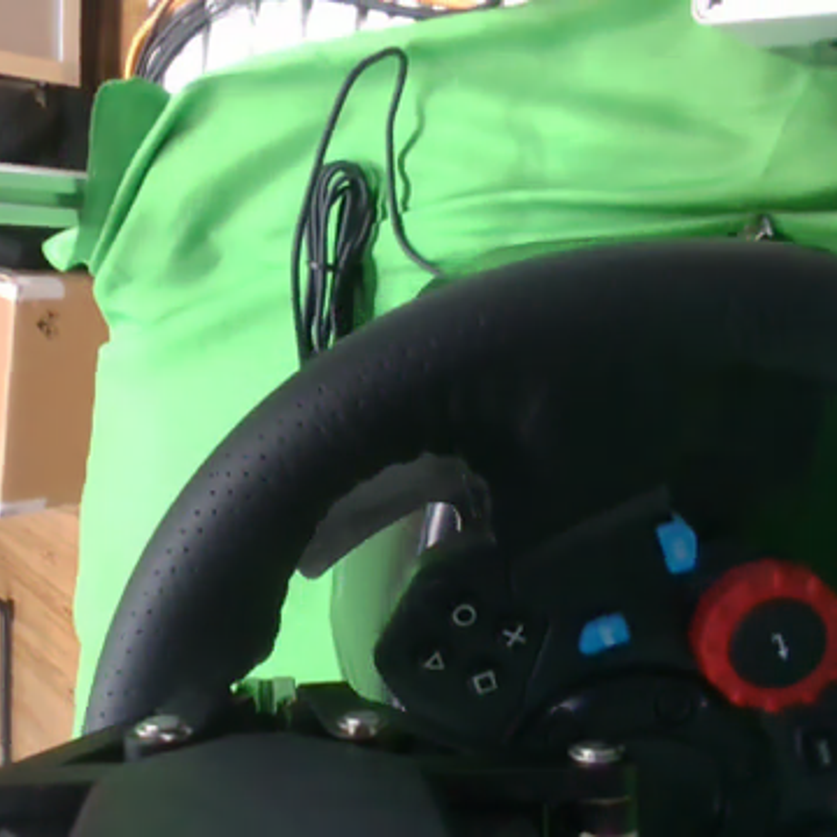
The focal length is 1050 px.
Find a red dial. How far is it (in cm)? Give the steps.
Pixel: (770, 626)
Opposite edges: (717, 581), (823, 687)
Size in the image = √((823 − 717)² + (687 − 581)²) = 150 px
Real size ≈ 3.6 cm
Depth = focal length × real size ÷ size in the image = 1050 × 3.6 ÷ 150 = 25.2 cm
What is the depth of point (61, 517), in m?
2.566
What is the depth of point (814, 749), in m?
0.253
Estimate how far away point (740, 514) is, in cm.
24.6
